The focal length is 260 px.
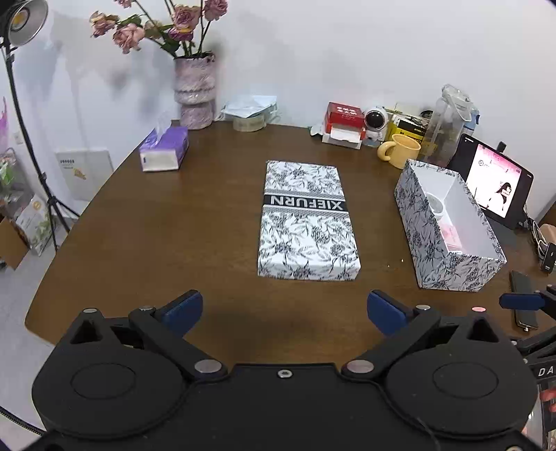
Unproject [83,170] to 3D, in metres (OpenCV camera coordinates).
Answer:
(-0.999, -0.286, 0.976)

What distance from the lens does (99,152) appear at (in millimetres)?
908

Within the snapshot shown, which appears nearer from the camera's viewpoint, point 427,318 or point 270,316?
point 427,318

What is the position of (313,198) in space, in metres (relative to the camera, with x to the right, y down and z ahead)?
(0.054, -0.056, 0.487)

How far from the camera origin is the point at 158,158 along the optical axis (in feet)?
1.78

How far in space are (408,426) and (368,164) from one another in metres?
0.71

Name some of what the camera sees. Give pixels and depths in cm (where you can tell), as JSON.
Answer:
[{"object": "round wooden desk", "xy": [146, 236], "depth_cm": 42.8}, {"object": "phone", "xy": [523, 282]}, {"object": "vase", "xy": [195, 92], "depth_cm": 63.7}, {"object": "yellow mug", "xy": [400, 151], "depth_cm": 65.9}, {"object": "tissue pack", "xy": [165, 149], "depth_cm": 53.1}, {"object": "patterned lid", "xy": [308, 220], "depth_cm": 44.2}]

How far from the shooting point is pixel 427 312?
0.09m

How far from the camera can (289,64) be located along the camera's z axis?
2.203 ft

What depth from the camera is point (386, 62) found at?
630 mm

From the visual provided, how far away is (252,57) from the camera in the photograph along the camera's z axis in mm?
659

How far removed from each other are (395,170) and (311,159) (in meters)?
0.24

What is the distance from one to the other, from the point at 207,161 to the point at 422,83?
0.70m

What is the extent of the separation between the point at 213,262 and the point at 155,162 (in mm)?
315

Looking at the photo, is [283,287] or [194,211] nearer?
[283,287]

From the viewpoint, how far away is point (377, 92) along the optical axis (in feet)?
2.31

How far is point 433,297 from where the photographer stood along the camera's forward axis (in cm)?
39.6

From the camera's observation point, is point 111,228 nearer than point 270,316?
No
